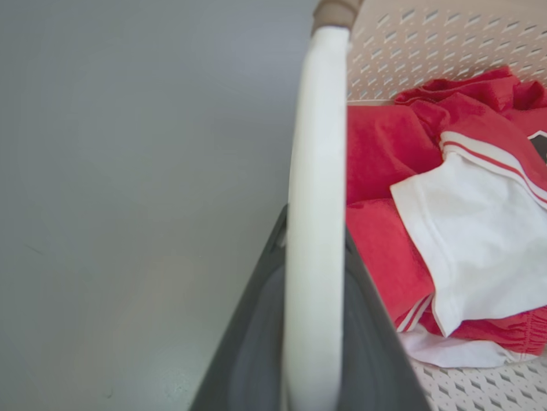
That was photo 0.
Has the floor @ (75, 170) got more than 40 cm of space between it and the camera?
No

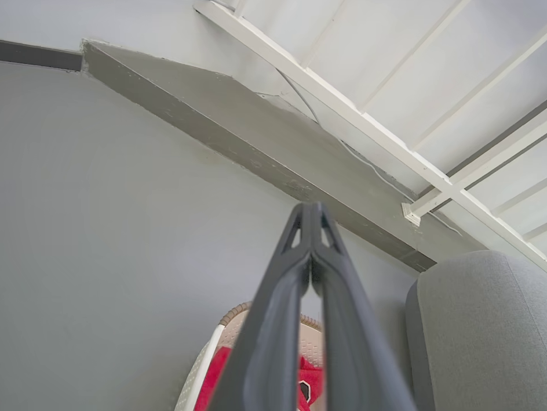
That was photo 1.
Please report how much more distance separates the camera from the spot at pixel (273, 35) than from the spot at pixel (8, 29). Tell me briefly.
Around 22.8 cm deeper.

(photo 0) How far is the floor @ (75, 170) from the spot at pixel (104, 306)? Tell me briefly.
My estimate is 12.5 cm.

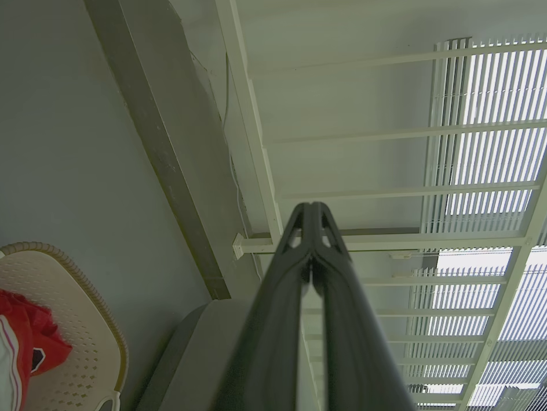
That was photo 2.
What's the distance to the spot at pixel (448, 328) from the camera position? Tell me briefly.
Maybe 117.7 cm.

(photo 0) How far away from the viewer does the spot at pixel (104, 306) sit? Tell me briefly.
Depth: 26.5 cm.

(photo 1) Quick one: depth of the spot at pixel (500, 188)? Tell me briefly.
Around 93.6 cm.

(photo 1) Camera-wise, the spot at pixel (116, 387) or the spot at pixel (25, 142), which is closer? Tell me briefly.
Should be the spot at pixel (116, 387).

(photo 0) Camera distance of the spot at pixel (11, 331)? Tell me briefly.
25.0 cm.

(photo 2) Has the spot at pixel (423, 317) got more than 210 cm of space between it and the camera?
No

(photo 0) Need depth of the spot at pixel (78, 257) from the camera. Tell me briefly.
Its depth is about 26.3 cm.

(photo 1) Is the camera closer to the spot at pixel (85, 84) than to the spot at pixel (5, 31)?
No

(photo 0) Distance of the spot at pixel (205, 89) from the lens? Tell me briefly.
About 29.0 cm.

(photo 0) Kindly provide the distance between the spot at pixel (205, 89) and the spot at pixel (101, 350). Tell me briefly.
Close to 25.9 cm.

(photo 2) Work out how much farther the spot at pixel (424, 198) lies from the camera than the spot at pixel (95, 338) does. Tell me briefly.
Around 48.9 cm deeper.

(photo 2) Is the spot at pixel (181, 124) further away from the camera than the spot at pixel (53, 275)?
Yes

